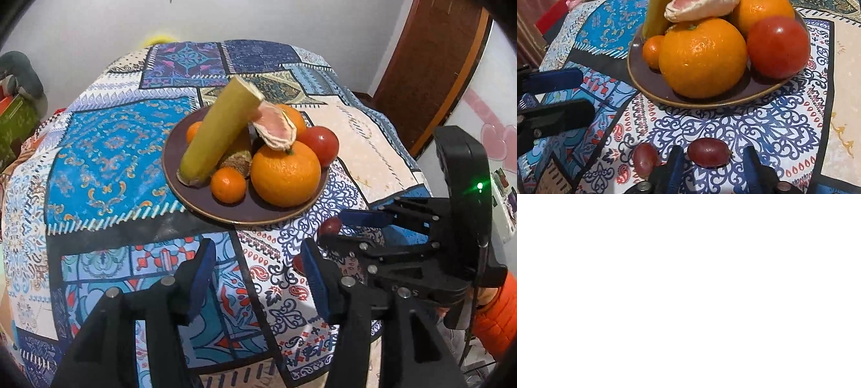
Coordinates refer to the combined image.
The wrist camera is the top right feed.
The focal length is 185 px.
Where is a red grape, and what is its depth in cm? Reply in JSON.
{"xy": [709, 155], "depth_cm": 11.5}
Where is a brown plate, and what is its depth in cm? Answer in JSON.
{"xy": [717, 104], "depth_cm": 13.0}
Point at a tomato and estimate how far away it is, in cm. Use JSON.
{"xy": [778, 47], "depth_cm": 11.2}
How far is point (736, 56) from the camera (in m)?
0.117
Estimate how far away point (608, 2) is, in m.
0.277
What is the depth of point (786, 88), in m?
0.147
